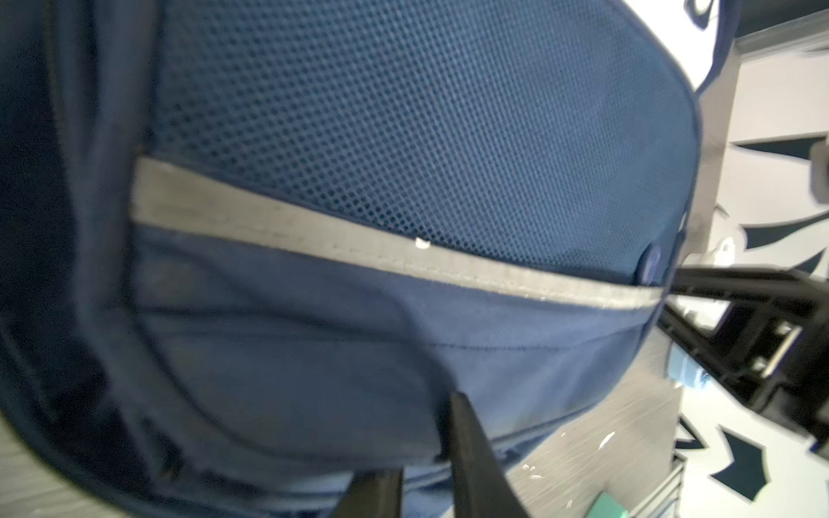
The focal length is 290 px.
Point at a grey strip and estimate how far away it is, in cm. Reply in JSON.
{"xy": [182, 202], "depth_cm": 5.3}
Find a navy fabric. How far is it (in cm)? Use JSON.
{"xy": [490, 126], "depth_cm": 8.0}
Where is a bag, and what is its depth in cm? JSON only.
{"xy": [341, 213], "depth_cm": 6.5}
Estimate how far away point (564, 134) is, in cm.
9.6
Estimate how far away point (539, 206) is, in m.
0.096
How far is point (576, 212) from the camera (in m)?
0.108
